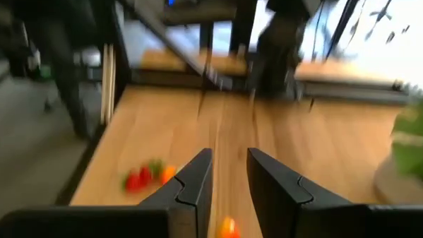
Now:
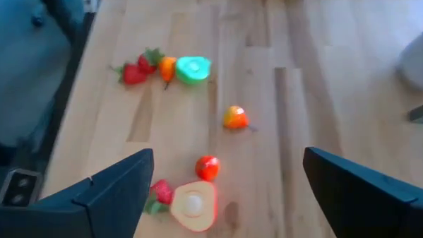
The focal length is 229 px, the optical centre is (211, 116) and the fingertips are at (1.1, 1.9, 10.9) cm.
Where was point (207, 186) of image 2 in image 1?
out of view
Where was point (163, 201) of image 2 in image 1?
out of view
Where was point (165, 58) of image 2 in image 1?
[166, 166]
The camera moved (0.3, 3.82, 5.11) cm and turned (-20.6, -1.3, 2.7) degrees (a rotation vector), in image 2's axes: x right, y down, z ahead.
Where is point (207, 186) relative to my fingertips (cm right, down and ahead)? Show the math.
In image 1: out of view, so can't triangulate
Depth ≈ 26.7 cm
Right of the camera = (x − centre x) × depth ÷ focal length = (207 − 211) × 26.7 ÷ 229 = -0.5 cm
Down from the camera = (y − centre y) × depth ÷ focal length = (186 − 116) × 26.7 ÷ 229 = 8.2 cm
Offset = (right, down, depth) − fingertips = (-0.5, 8.2, 26.7) − (1.1, 1.9, 10.9) = (-1.6, 6.3, 15.8) cm
Between the fingers? no
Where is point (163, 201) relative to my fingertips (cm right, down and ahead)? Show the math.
In image 1: out of view, so can't triangulate
Depth ≈ 26.4 cm
Right of the camera = (x − centre x) × depth ÷ focal length = (163 − 211) × 26.4 ÷ 229 = -5.5 cm
Down from the camera = (y − centre y) × depth ÷ focal length = (201 − 116) × 26.4 ÷ 229 = 9.8 cm
Offset = (right, down, depth) − fingertips = (-5.5, 9.8, 26.4) − (1.1, 1.9, 10.9) = (-6.6, 7.9, 15.5) cm
Between the fingers? no
